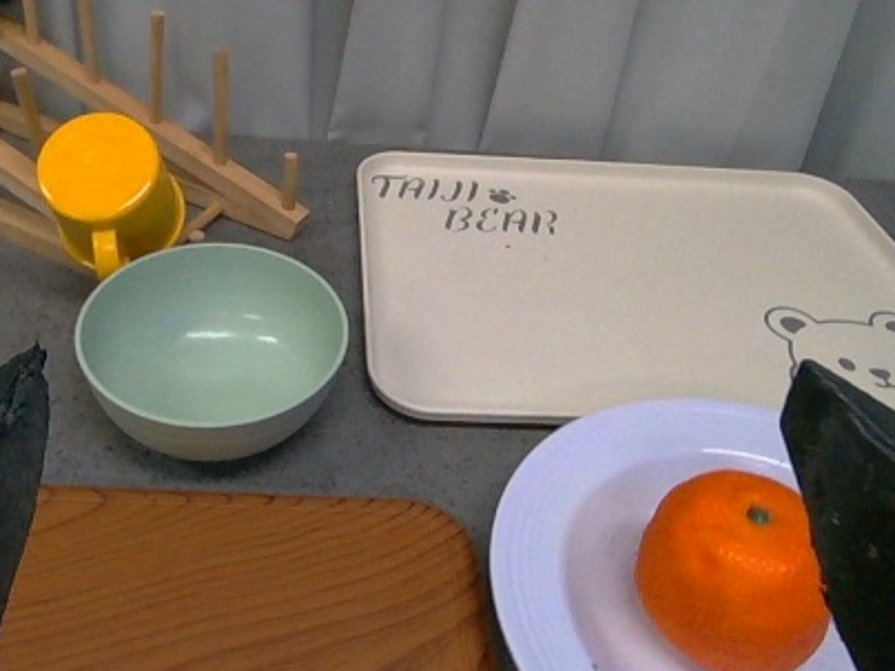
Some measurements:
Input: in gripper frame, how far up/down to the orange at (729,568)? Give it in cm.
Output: 21.4cm down
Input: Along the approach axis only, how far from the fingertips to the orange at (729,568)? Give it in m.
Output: 0.146m
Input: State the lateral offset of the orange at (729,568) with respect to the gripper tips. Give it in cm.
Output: 14.4cm to the right
